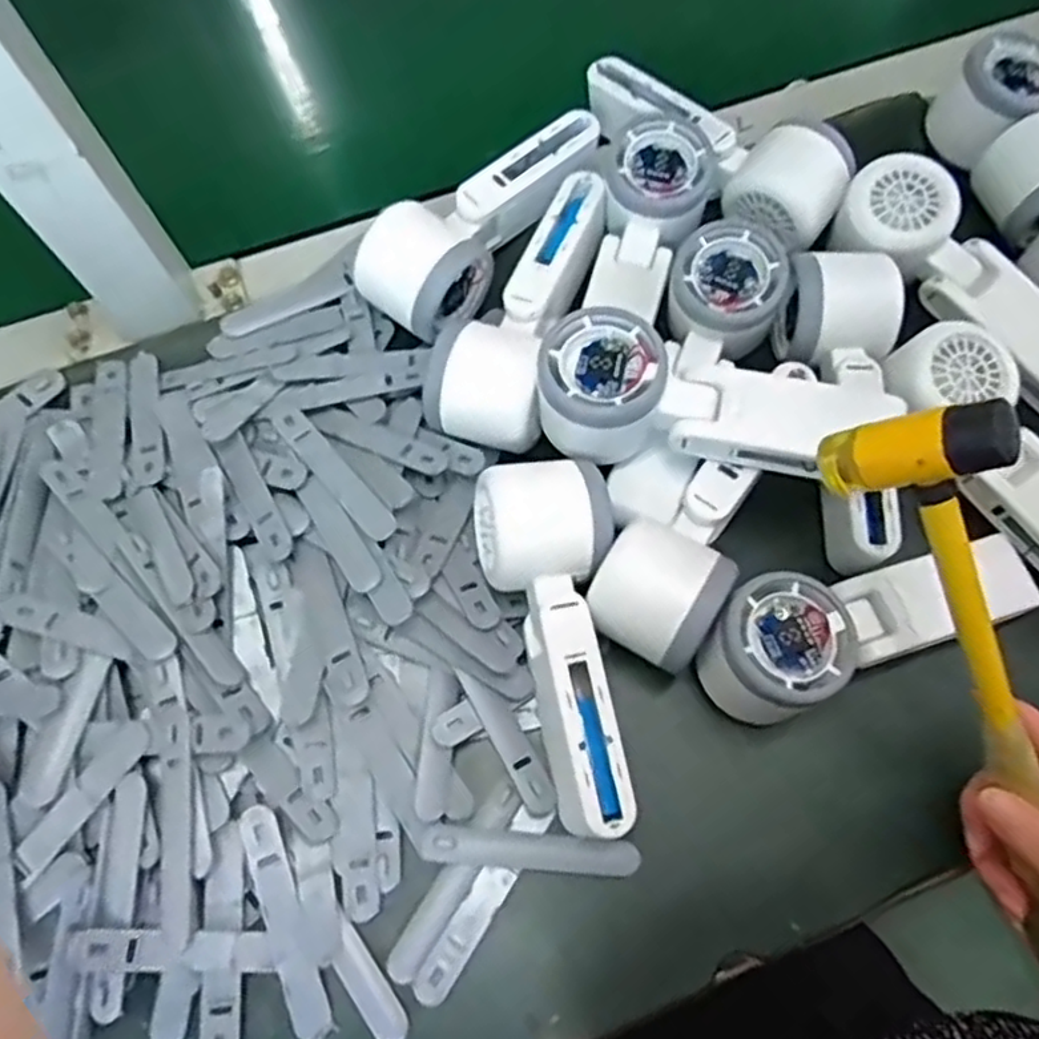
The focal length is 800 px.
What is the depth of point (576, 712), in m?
0.336
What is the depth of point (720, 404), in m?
0.349
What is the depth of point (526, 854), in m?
0.348
